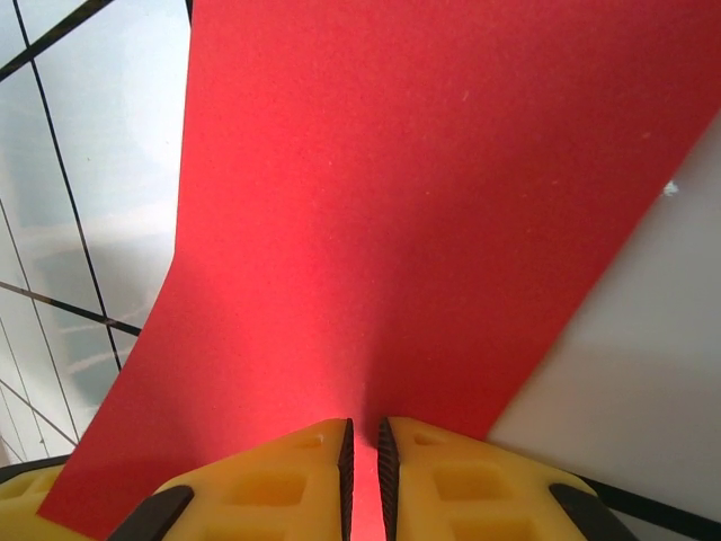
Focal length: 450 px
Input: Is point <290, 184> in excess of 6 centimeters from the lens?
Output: yes
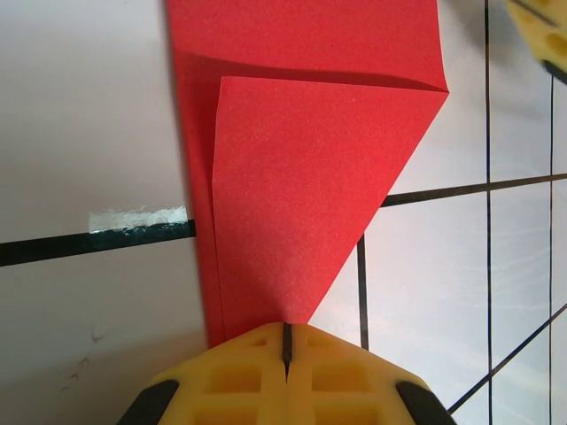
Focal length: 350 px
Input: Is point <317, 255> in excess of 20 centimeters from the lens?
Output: no
